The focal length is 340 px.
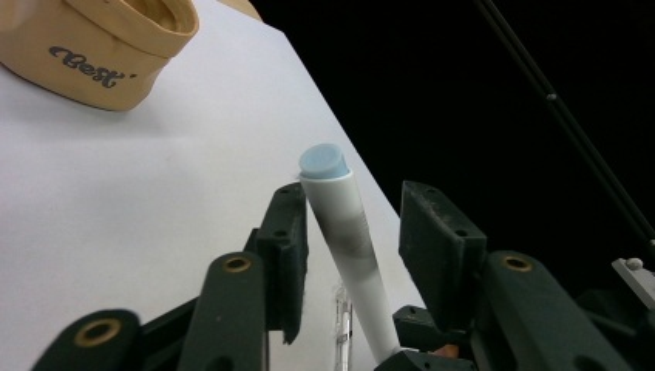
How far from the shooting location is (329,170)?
8.6cm

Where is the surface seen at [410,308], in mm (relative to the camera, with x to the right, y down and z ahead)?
(41, 60, 162)

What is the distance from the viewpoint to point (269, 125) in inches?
14.78

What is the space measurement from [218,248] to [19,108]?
0.134 m

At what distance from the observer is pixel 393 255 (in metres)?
0.447

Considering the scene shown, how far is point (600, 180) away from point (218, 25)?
105.1 centimetres

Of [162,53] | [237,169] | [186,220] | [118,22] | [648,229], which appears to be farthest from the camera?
[648,229]

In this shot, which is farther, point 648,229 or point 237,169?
point 648,229

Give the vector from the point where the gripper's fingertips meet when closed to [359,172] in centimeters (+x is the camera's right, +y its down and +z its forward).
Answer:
(4.0, -2.6, 39.4)

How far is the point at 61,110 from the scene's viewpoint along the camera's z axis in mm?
193

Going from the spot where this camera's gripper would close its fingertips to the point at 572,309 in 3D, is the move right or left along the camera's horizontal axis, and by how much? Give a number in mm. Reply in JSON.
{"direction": "right", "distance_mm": 32}

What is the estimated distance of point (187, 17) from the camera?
0.699 feet

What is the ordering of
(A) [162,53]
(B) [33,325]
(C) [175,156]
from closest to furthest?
1. (B) [33,325]
2. (A) [162,53]
3. (C) [175,156]

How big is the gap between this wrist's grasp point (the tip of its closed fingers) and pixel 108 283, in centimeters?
13.7

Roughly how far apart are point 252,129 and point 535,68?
944 millimetres

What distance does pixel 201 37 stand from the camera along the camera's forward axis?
14.30 inches

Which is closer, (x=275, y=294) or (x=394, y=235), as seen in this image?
(x=275, y=294)

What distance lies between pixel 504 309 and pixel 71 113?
0.239 metres

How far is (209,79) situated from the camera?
1.090 ft

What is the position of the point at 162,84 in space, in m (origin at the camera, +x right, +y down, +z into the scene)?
(-0.134, -0.083, 0.275)

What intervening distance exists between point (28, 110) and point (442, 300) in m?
0.224

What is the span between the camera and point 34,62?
0.175 metres

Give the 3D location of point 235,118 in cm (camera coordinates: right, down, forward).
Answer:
(-8.9, -6.6, 33.1)

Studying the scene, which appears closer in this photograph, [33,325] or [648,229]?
[33,325]

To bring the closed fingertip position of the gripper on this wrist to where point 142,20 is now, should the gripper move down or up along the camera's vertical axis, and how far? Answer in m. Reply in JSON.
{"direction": "up", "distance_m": 0.091}

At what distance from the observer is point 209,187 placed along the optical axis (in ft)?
0.835

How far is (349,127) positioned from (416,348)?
1.084 m
